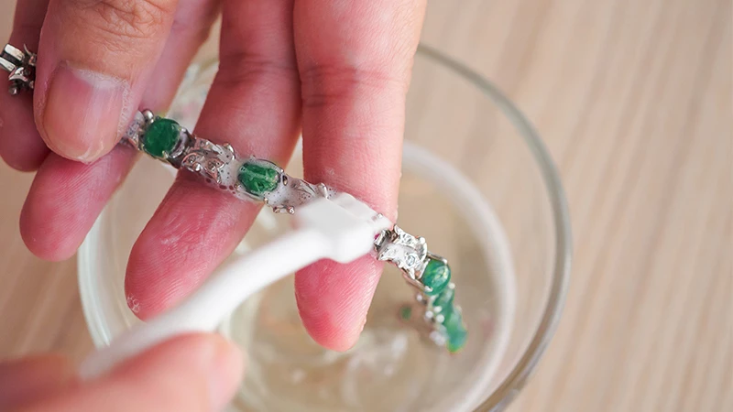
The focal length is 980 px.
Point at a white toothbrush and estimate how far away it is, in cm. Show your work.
Location: (256, 273)
Endpoints: (80, 374), (371, 210)
Apparent span = sqrt((371 - 80)**2 + (374 - 210)**2) = 334 px
Physical span ~ 5.6 cm
Depth = focal length * physical span / apparent span = 980 * 5.6 / 334 = 16.4 cm
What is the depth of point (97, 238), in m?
0.22
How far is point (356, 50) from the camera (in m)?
0.21
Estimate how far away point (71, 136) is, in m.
0.19
